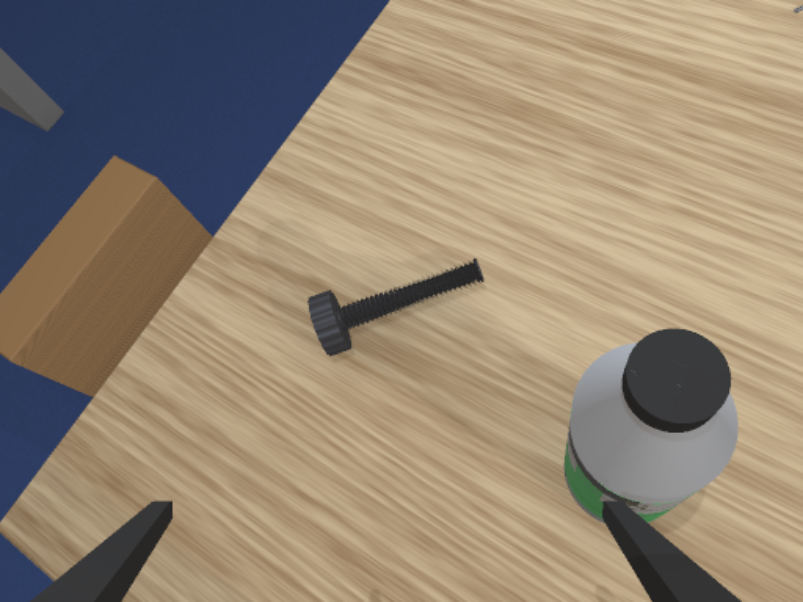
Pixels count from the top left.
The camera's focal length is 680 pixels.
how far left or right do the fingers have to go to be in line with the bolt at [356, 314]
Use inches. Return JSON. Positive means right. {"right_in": -0.8}
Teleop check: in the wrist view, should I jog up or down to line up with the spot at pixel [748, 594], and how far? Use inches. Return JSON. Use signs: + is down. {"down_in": 5.2}
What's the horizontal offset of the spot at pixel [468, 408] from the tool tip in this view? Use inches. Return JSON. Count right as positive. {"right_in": 1.8}
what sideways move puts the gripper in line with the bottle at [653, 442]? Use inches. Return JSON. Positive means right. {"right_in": 3.4}
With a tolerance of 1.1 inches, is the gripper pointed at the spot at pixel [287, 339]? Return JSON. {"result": false}
